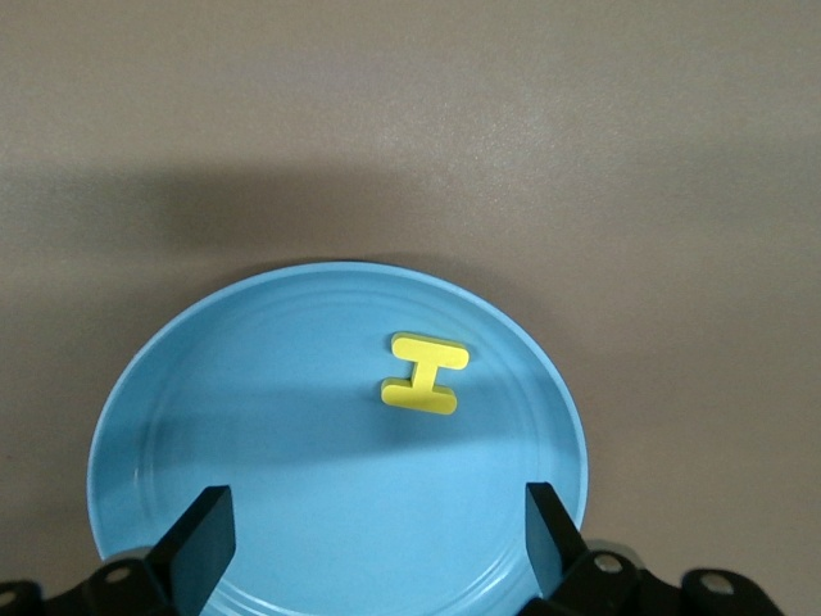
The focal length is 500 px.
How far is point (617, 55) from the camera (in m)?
0.19
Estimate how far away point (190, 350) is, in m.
0.19
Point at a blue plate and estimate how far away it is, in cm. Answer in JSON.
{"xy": [380, 510], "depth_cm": 22.0}
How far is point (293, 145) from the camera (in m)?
0.19
